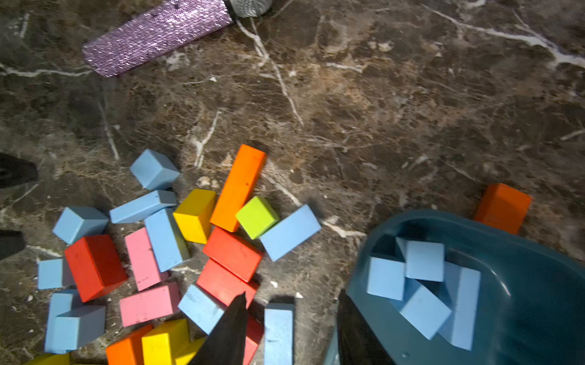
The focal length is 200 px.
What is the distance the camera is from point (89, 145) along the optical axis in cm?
27.3

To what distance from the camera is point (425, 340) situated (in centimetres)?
19.5

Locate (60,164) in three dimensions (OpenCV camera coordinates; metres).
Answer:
(-0.309, -0.029, 0.276)

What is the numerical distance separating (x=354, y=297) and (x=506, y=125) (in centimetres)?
22.6

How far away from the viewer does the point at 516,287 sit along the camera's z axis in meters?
0.185

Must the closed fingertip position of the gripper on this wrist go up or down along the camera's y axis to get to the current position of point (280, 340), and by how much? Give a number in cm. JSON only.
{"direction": "down", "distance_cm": 8.9}

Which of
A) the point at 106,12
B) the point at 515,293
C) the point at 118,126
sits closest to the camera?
the point at 515,293

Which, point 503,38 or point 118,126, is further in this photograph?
point 118,126

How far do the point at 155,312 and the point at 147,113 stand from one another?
8.85 inches

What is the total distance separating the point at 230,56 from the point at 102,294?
302 mm

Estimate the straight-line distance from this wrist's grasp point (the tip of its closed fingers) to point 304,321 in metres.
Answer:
0.143

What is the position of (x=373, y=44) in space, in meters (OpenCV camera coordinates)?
(0.097, -0.155, 0.238)

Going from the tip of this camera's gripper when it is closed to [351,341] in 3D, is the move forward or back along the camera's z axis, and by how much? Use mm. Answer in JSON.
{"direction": "back", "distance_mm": 24}

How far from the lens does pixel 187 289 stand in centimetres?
23.3

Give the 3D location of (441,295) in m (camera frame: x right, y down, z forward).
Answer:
(0.141, 0.094, 0.190)

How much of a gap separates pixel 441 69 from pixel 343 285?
0.796 feet

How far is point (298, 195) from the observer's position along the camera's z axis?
0.229 meters

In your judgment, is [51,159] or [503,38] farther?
[51,159]

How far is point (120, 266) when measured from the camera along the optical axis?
0.799 ft

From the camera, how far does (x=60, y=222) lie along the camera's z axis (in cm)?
23.2

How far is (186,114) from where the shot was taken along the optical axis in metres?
0.259

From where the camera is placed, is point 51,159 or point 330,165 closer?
point 330,165

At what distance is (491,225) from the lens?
0.189 m

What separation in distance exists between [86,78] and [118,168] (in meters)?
0.139

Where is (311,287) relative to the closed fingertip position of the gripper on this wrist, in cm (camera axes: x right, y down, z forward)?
(2.2, 4.8, 12.1)

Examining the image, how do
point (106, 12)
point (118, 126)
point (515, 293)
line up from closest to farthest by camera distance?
point (515, 293)
point (118, 126)
point (106, 12)

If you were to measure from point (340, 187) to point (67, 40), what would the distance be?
1.436ft
